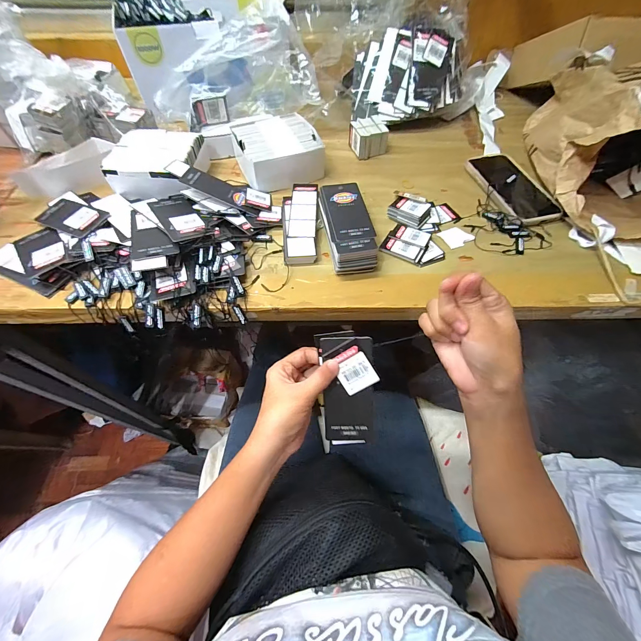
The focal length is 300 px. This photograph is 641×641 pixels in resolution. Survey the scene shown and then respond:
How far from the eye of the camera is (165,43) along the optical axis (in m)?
0.478

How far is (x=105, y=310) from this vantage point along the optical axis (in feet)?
1.136

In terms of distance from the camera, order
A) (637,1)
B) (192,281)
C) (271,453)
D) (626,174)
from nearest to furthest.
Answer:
(271,453)
(192,281)
(626,174)
(637,1)

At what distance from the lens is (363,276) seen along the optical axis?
1.242 ft

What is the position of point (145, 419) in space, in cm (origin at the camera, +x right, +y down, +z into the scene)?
(-44.7, 25.2, 76.7)

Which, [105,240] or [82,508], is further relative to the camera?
[82,508]

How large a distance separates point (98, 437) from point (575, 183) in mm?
1459

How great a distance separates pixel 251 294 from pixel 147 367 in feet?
2.065

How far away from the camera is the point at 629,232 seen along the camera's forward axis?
16.03 inches

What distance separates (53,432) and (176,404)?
1.382 feet

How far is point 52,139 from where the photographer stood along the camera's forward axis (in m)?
0.460

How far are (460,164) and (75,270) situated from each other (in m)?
0.580

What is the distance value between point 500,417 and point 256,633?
23.2cm

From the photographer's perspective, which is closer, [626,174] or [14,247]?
[14,247]

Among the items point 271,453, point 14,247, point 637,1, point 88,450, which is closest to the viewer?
point 271,453

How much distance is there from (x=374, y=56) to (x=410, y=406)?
2.006ft

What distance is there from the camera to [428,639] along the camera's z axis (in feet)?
0.619

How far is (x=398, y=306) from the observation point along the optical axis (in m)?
0.357

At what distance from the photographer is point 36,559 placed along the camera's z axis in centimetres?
56.3

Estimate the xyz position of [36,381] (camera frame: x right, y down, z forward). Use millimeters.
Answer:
(-473, 102, 501)

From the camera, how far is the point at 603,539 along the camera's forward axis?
0.476 meters

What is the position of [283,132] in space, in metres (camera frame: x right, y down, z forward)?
(-0.056, -0.286, 0.457)

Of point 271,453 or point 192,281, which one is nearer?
point 271,453
